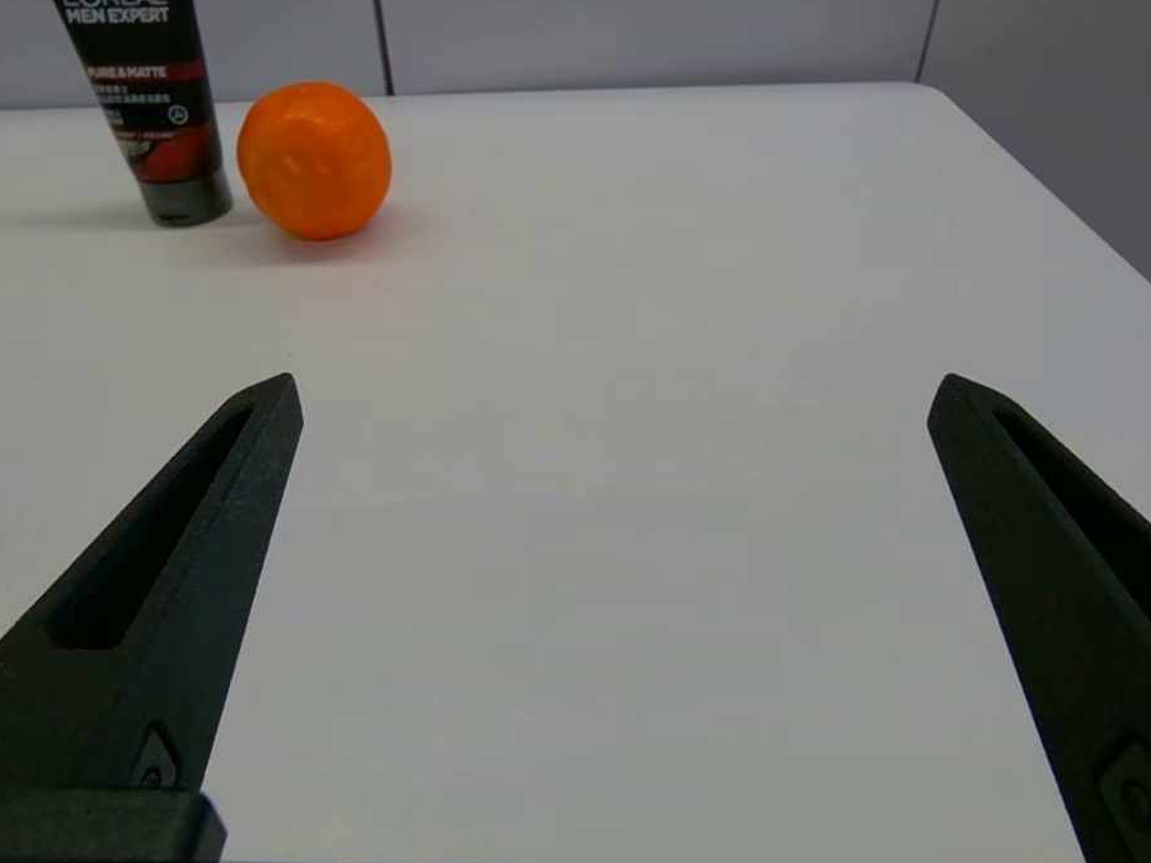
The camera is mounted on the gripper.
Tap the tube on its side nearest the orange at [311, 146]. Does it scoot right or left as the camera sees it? left
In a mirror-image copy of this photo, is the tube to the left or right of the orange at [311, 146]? right
